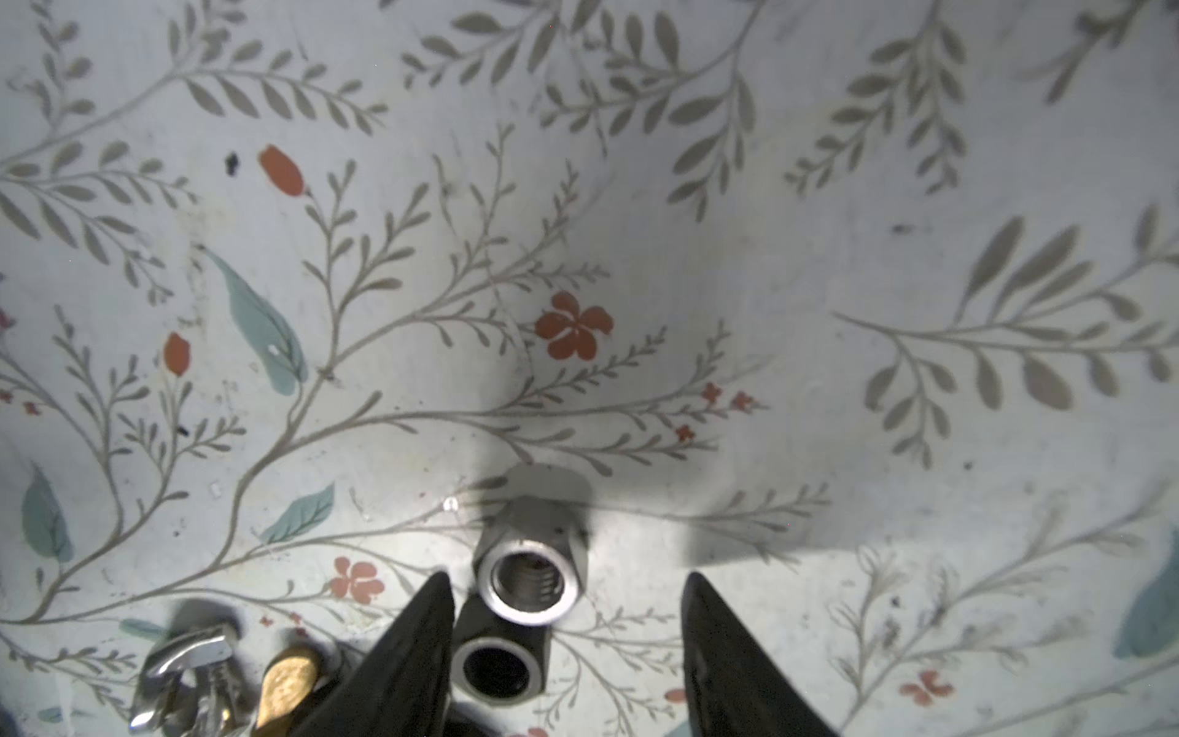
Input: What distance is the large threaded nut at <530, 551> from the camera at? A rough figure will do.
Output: Approx. 4 inches
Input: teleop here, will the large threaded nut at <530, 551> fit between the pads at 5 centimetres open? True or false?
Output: True
